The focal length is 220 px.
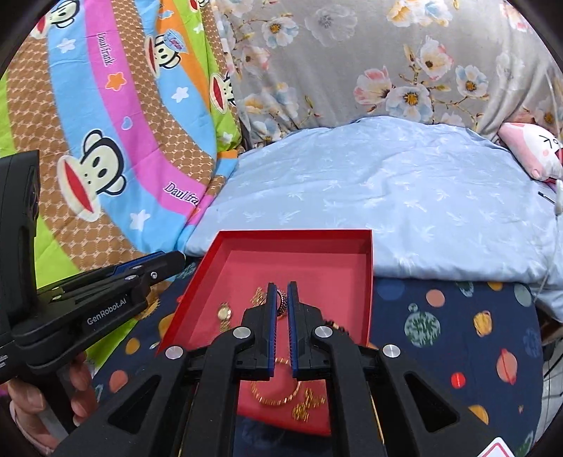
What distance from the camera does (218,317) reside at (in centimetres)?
29.1

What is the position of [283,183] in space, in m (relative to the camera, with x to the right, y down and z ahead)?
(0.002, -0.140, 0.558)

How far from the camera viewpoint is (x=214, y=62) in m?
0.666

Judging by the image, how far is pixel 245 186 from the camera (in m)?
0.608

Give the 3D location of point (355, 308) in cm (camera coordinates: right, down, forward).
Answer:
(8.9, 8.9, 24.9)

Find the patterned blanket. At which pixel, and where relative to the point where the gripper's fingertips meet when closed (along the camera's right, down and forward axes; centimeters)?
(457,316), offset (23.2, 7.0, 7.6)

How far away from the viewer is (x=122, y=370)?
23.7cm

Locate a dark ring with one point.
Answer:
(282, 303)

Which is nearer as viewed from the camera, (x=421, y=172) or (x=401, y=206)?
(x=401, y=206)

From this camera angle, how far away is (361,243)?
28.6 centimetres

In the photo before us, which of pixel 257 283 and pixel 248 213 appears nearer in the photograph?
pixel 257 283

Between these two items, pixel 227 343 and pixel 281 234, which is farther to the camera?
pixel 281 234

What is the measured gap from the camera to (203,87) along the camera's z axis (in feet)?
2.125

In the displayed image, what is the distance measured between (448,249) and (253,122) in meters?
1.013

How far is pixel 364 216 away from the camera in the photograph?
37.5 cm

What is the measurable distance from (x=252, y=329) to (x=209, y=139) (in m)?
0.712

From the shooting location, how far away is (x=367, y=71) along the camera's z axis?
66.0 centimetres

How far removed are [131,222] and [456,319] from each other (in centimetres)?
64.8

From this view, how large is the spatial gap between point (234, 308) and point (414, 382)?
276mm
